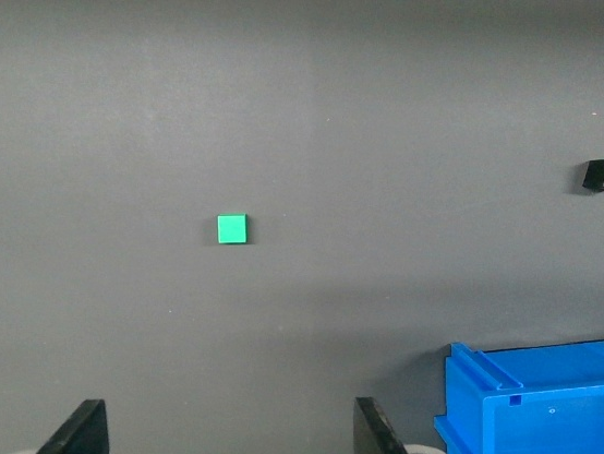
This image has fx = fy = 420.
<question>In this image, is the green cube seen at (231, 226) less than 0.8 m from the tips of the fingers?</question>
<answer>yes</answer>
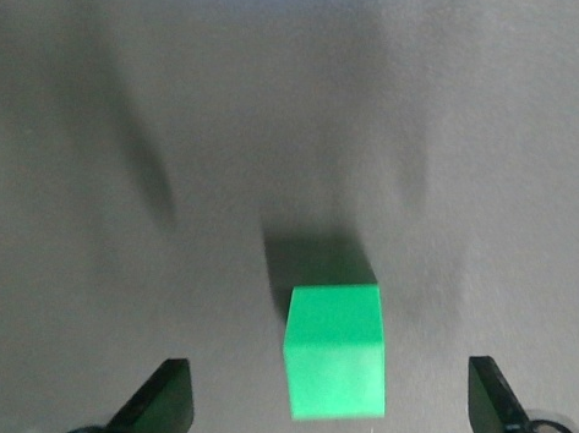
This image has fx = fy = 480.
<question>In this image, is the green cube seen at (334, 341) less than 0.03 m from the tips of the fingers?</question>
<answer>yes</answer>
